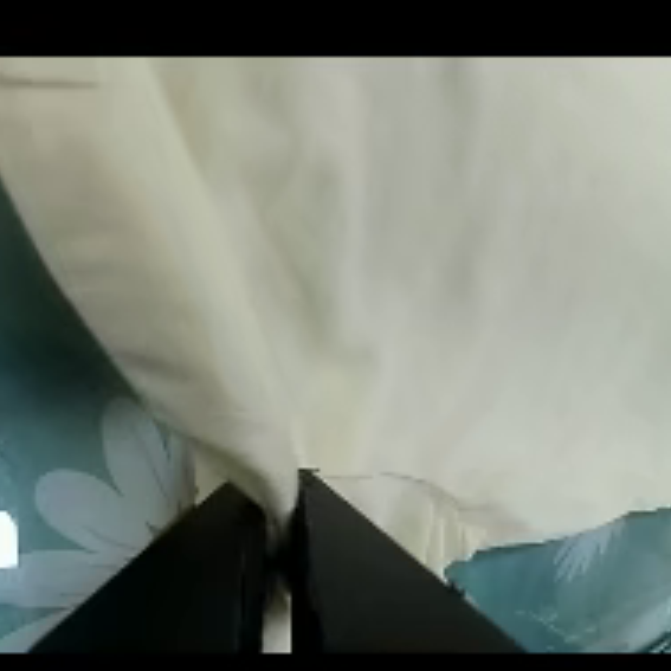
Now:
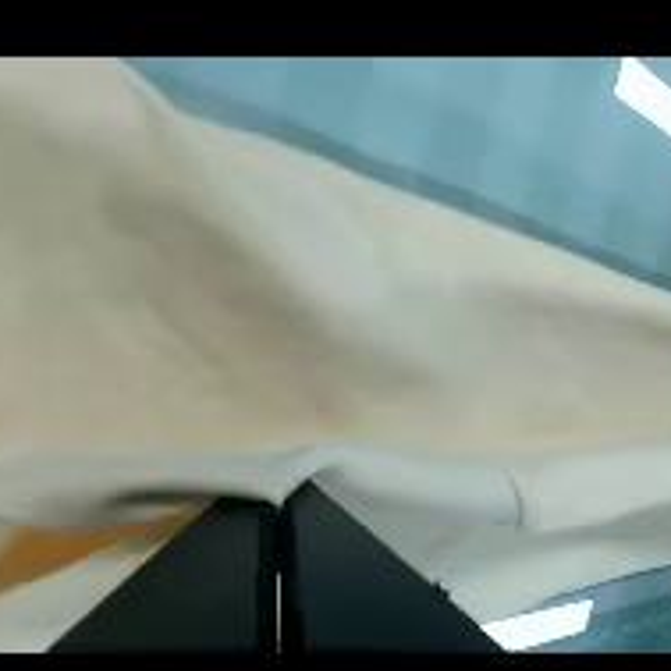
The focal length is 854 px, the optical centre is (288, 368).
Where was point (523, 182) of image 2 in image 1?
out of view
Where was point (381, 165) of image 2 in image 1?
out of view
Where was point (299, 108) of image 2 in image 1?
out of view
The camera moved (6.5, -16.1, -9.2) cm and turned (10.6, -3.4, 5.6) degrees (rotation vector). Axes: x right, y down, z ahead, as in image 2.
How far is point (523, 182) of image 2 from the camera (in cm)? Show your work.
Match in image 1: out of view, so can't triangulate
Estimated depth ≈ 37.5 cm
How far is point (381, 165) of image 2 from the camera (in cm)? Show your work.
Match in image 1: out of view, so can't triangulate
Estimated depth ≈ 31.2 cm
